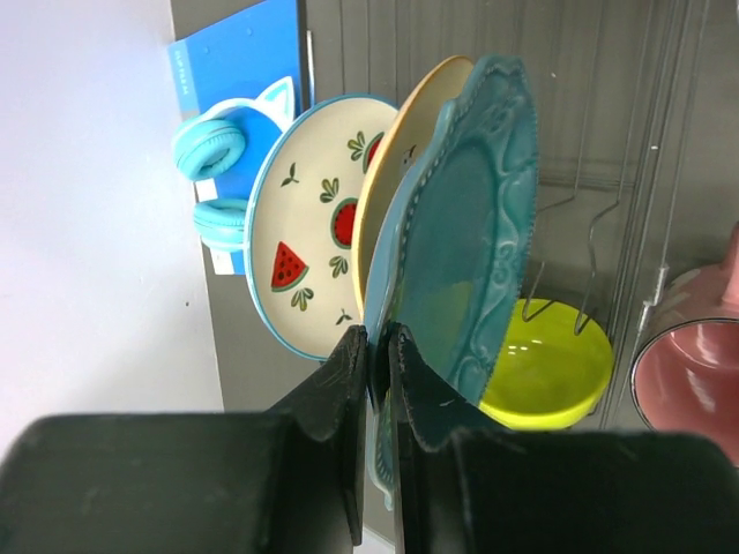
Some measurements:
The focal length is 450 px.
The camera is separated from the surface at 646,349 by 24.8 cm.
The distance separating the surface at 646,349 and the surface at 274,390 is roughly 55.8 cm.
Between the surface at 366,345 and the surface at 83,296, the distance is 59.4 cm.
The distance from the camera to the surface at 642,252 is 34.0 cm.
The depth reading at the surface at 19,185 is 50.4 cm.
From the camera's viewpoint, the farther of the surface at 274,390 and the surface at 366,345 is the surface at 274,390.
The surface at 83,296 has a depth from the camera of 58.4 cm.
